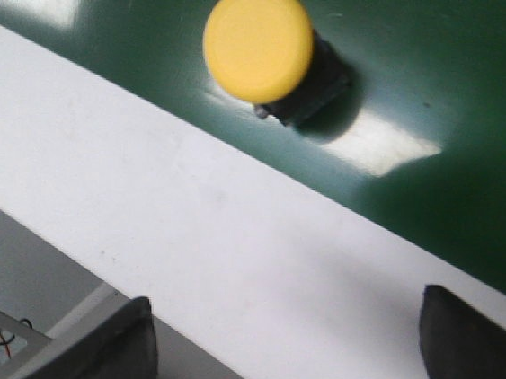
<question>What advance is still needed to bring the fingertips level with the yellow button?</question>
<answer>I'd say 4.2 cm.</answer>
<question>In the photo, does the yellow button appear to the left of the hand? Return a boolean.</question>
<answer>true</answer>
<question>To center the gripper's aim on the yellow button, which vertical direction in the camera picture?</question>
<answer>Go up.</answer>
